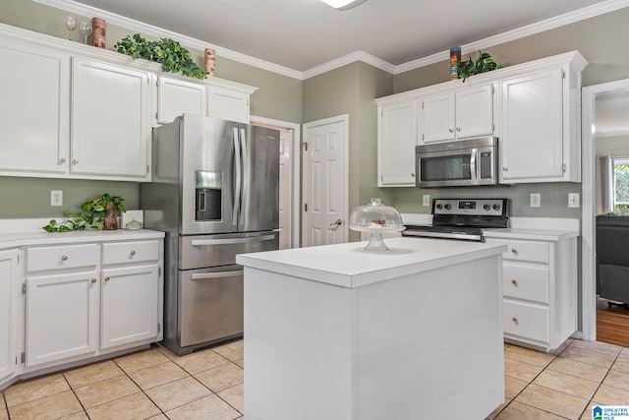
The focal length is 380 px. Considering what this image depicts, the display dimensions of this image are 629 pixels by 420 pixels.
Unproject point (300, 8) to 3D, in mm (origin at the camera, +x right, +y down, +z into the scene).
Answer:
(-115, -1624, 3100)

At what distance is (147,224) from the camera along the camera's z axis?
325 centimetres

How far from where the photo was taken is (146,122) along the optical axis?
313 centimetres

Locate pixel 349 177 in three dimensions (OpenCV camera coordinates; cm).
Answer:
(37, -35, 409)

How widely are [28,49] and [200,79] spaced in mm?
1215

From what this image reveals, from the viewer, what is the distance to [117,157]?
299 cm

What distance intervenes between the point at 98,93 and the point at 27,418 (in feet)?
7.07

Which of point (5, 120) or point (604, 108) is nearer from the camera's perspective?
point (5, 120)

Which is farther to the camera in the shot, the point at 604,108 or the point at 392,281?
the point at 604,108

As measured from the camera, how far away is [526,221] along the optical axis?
3369 millimetres

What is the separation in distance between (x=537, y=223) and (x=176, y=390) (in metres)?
3.07

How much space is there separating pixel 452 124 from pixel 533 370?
2.14 metres

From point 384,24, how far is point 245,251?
2312mm

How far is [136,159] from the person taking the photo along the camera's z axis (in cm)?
308

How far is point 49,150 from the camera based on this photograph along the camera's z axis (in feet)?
8.85

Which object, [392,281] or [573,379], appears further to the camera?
[573,379]

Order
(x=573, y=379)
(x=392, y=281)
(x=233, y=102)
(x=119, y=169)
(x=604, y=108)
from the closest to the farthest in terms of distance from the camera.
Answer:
1. (x=392, y=281)
2. (x=573, y=379)
3. (x=119, y=169)
4. (x=233, y=102)
5. (x=604, y=108)

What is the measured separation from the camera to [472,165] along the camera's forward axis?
11.2 feet

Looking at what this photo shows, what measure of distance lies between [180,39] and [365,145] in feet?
6.80

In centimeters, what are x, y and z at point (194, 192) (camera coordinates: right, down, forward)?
(-90, -13, 287)

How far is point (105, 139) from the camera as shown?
293cm

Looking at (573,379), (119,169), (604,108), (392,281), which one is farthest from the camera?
(604,108)

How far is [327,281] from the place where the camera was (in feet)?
4.17
